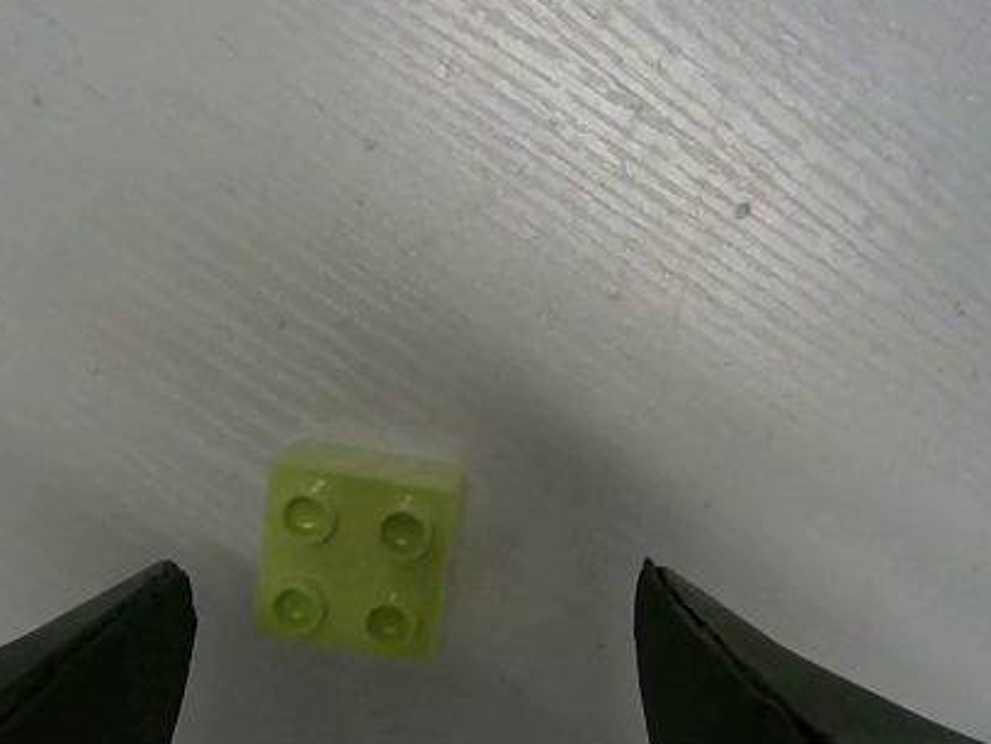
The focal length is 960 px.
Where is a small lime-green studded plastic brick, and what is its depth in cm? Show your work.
Pixel: (358, 519)
Edge pixels: (341, 646), (371, 451)
Size in pixels = sqrt((371 - 341)**2 + (646 - 451)**2) = 197 px
Physical size ~ 3.4 cm
Depth = focal length * physical size / size in pixels = 960 * 3.4 / 197 = 16.6 cm
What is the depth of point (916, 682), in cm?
17.6
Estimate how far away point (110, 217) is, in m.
0.169
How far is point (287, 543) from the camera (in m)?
0.160
